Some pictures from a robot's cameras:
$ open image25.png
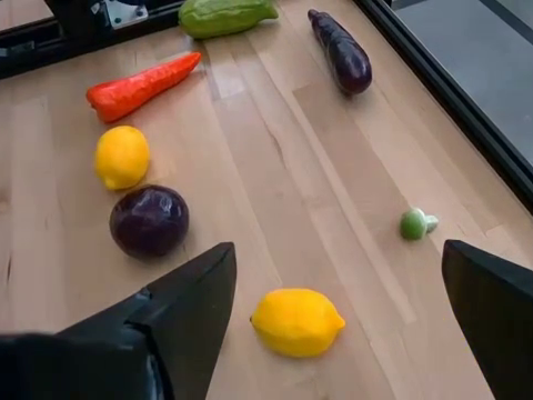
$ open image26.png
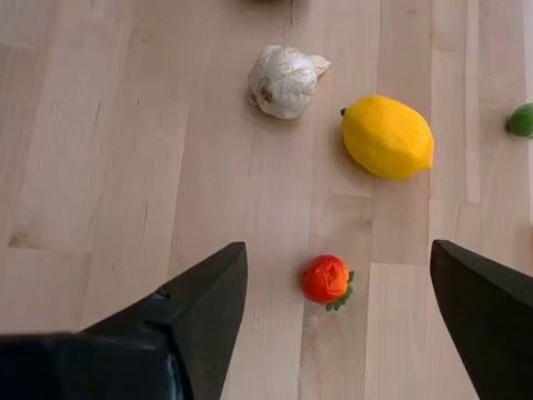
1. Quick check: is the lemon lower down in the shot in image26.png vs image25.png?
no
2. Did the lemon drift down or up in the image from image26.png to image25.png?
down
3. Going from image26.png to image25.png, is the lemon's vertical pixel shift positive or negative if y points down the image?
positive
